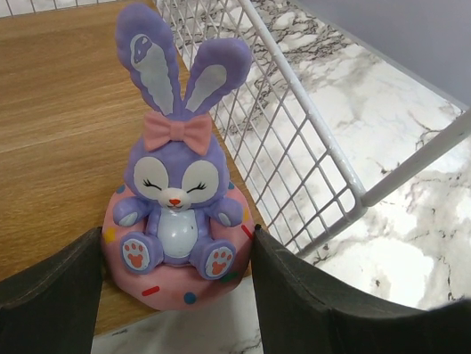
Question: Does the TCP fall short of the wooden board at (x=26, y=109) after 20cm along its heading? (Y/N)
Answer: N.

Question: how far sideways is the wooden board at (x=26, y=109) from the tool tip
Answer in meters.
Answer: 0.080m to the left.

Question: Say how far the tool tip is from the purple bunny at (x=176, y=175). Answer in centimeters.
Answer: 4.3cm.

